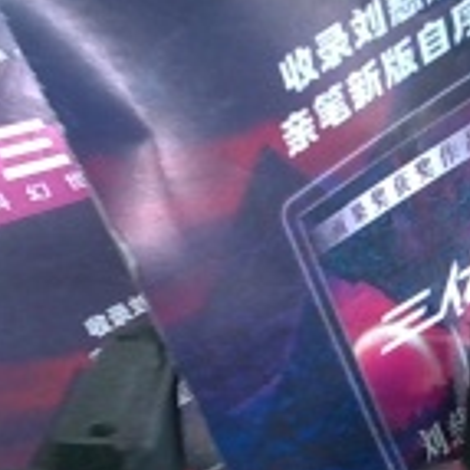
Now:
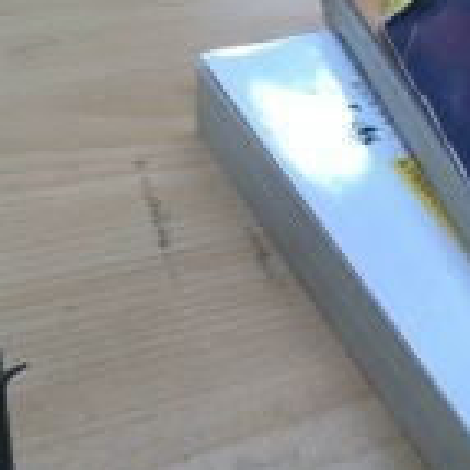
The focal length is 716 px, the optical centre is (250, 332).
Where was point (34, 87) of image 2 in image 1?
out of view
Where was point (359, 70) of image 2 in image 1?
out of view
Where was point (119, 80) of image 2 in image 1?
out of view
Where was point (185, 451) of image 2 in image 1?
out of view
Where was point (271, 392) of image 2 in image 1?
out of view
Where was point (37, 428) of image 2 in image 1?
out of view
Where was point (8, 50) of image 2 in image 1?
out of view
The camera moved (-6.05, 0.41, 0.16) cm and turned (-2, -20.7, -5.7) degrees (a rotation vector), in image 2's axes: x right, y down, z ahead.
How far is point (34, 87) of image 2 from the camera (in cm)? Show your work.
In image 1: out of view, so can't triangulate
Estimated depth ≈ 19.4 cm
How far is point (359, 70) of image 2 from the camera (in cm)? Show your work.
In image 1: out of view, so can't triangulate
Estimated depth ≈ 17.4 cm
